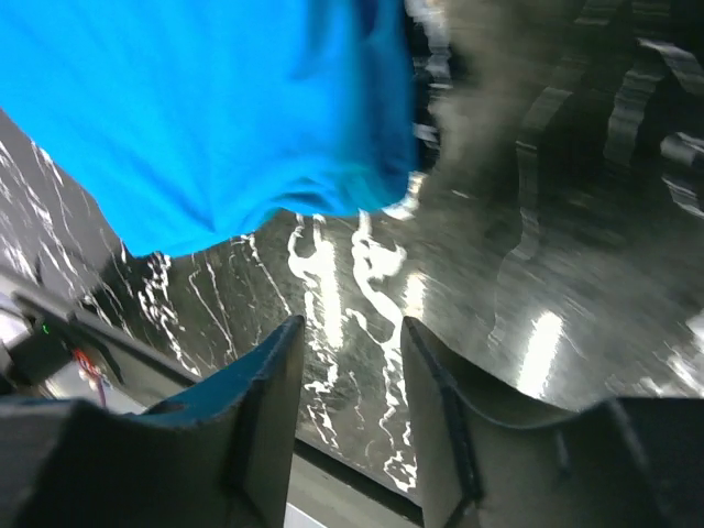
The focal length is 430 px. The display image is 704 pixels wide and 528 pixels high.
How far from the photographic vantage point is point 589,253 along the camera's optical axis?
0.447 feet

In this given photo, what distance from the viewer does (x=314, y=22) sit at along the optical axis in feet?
0.36

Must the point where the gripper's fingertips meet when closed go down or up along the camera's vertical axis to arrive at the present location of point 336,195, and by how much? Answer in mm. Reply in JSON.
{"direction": "up", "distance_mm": 43}

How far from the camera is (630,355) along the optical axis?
149 mm

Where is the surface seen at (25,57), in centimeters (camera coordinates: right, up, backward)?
(-14.3, 9.1, -18.4)

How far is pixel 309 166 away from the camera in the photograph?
5.04 inches

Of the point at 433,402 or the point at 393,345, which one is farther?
the point at 393,345

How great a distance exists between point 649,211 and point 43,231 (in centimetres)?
45.4

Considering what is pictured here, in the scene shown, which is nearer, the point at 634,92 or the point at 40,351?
the point at 634,92

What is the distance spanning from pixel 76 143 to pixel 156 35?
0.299 ft

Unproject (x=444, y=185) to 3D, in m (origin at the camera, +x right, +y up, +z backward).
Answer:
(0.031, 0.029, -0.149)

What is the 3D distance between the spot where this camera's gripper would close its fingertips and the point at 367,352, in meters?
0.09

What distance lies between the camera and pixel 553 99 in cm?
11.7

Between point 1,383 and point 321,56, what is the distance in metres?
0.56

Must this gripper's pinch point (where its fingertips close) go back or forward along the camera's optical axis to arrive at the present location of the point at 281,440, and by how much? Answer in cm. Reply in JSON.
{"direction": "back", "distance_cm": 4.8}

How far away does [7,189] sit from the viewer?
37.3 centimetres

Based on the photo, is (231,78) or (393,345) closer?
(231,78)

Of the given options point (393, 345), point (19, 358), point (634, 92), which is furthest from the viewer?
point (19, 358)

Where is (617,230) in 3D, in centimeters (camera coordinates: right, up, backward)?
(7.8, 1.1, -12.8)

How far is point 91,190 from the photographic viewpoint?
0.23m

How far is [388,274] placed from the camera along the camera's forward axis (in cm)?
18.8

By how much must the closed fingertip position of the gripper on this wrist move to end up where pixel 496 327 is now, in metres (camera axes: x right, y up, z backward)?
(0.058, -0.004, -0.024)

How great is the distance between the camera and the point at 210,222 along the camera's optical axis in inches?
6.95

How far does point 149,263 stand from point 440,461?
285 mm

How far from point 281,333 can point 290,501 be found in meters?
0.40

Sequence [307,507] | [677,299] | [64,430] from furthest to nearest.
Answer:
[307,507], [677,299], [64,430]

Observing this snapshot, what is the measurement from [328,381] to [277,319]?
0.05 meters
